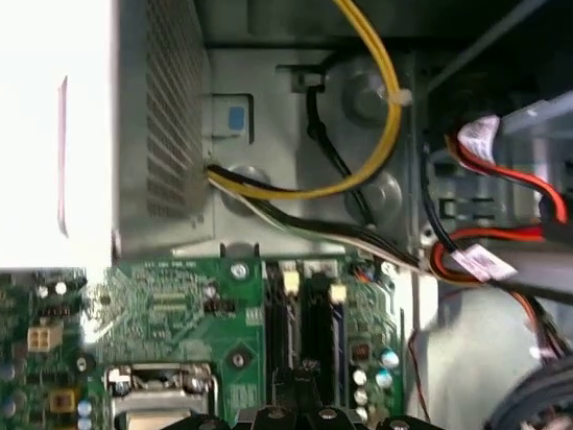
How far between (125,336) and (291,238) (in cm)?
9.5

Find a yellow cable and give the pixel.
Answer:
(392, 119)

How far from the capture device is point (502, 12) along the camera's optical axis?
0.596ft

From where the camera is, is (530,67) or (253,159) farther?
(253,159)

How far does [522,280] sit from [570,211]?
0.094ft

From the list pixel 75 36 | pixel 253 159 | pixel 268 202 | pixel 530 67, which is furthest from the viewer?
pixel 253 159

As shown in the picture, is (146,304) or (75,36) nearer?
(75,36)

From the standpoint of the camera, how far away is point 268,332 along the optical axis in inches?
7.83

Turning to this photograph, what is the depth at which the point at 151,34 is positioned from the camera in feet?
0.273

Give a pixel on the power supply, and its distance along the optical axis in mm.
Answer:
(19, 123), 58 mm

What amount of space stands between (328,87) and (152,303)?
0.466 feet

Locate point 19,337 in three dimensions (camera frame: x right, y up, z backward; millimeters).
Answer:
(-129, -59, -191)

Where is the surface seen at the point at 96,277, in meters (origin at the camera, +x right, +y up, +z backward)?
(-0.092, -0.030, -0.196)

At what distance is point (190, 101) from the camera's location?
140mm

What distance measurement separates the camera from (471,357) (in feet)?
0.741

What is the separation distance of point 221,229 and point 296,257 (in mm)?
41

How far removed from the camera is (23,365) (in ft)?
0.623

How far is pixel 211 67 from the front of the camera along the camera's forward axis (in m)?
0.216

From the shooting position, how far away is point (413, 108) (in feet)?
0.718
